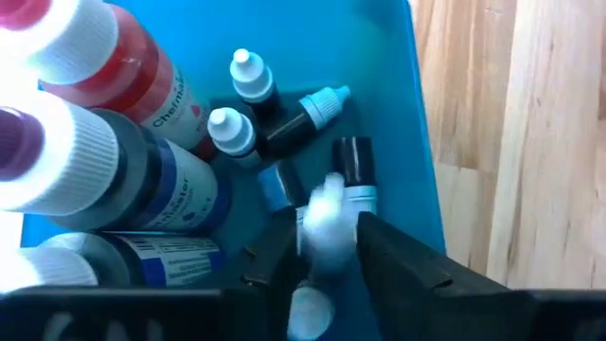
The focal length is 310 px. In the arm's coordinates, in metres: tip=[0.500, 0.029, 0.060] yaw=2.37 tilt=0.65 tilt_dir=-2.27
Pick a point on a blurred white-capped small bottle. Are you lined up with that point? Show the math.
Blurred white-capped small bottle: pixel (326, 217)
Going straight down, the gripper lands at: (333, 226)
Gap right in the image ≈ -0.003 m
Gap up in the image ≈ 0.004 m
Image right, in the arm's axes = (cos(yaw), sin(yaw)) = (cos(2.37), sin(2.37)) = (-0.717, 0.697)
Image up, in the arm's axes = (-sin(yaw), cos(yaw)) = (-0.697, -0.717)
Move = gap right × image right + gap up × image up = -0.003 × (-0.717, 0.697) + 0.004 × (-0.697, -0.717) = (-0.001, -0.005) m
Target = tip + move = (0.500, 0.029) + (-0.001, -0.005) = (0.499, 0.024) m
Distance to move = √((-0.001)² + (-0.005)²) = 0.005 m
Lined up (within 0.02 m)? 0.005 < 0.02, so yes
